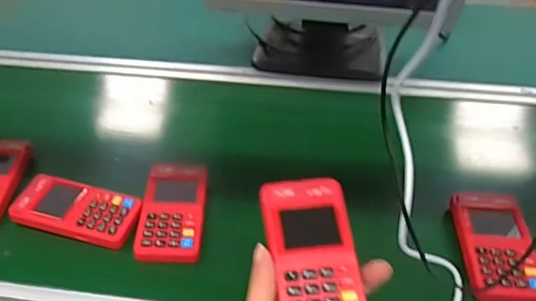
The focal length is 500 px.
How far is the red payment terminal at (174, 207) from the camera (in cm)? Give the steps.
Edge pixels: (177, 164), (164, 262)
Real span ≈ 11.2 cm
Span in the image = √((177 − 164)² + (262 − 164)²) = 99 px
Distance = focal length × real span ÷ span in the image = 500 × 11.2 ÷ 99 = 56.6 cm
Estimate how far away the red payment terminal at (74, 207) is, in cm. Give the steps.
Edge pixels: (17, 196), (134, 226)
Real span ≈ 13.6 cm
Span in the image = √((134 − 17)² + (226 − 196)²) = 121 px
Distance = focal length × real span ÷ span in the image = 500 × 13.6 ÷ 121 = 56.2 cm
